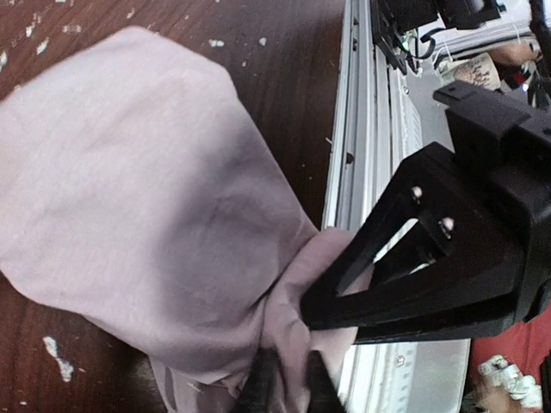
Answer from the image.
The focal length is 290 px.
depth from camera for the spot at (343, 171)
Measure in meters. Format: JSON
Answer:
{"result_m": 0.207}
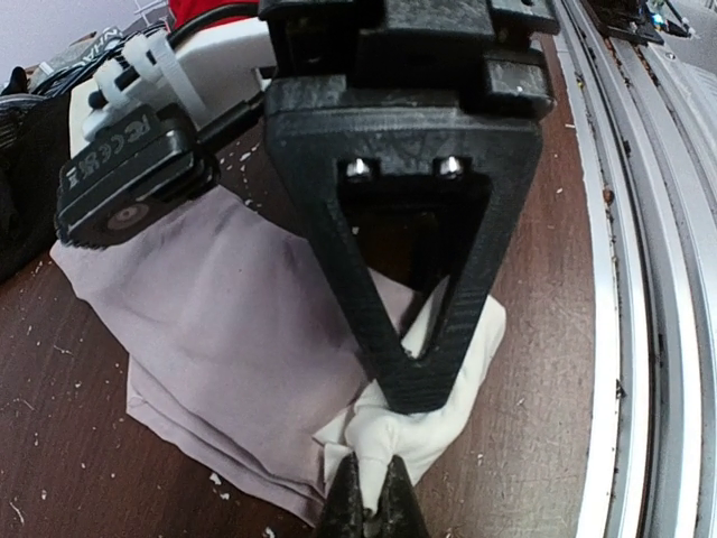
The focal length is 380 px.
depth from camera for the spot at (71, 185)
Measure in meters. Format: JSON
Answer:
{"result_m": 0.086}
